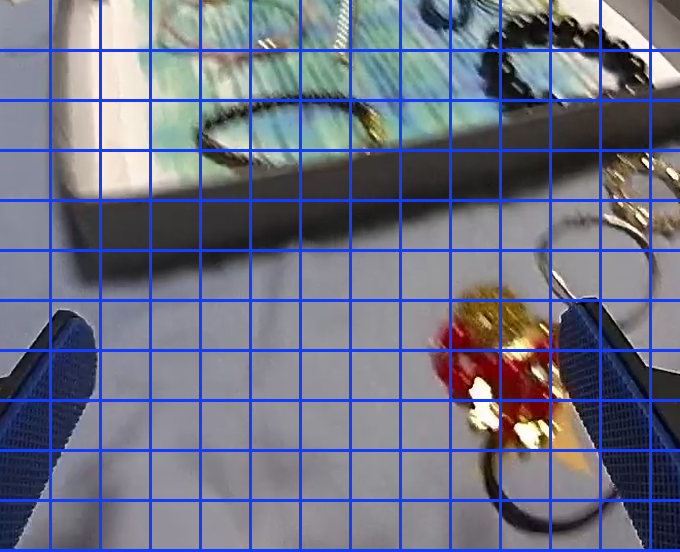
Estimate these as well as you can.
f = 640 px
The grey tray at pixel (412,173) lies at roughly 20.9 cm from the camera.
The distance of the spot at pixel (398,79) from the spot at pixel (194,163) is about 10.0 cm.
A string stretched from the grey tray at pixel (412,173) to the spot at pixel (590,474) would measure 11.3 cm.
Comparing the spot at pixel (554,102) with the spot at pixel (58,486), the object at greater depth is the spot at pixel (554,102).
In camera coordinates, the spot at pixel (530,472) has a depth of 17.1 cm.
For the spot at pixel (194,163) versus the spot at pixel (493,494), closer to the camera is the spot at pixel (493,494).
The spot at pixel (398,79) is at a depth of 27.0 cm.
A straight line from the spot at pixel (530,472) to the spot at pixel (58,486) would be 12.8 cm long.
